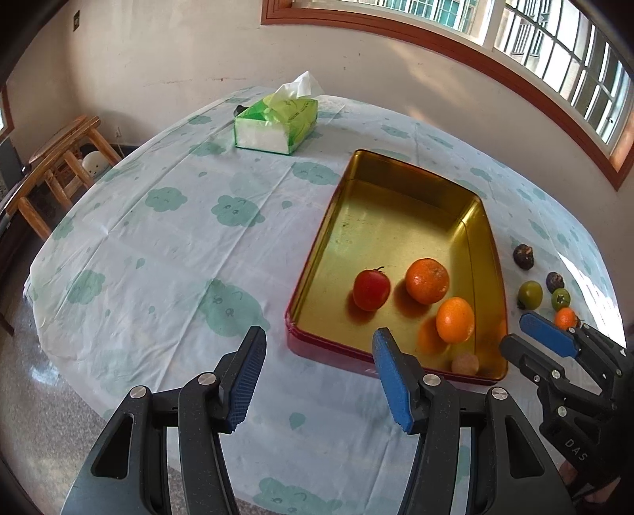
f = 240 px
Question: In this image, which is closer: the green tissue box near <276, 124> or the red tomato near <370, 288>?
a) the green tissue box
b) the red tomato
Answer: b

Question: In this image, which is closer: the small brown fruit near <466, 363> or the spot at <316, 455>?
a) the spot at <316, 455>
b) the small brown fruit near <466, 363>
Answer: a

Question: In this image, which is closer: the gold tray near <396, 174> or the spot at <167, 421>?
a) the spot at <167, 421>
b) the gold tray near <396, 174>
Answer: a

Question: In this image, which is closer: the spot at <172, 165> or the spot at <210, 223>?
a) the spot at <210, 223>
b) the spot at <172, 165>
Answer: a

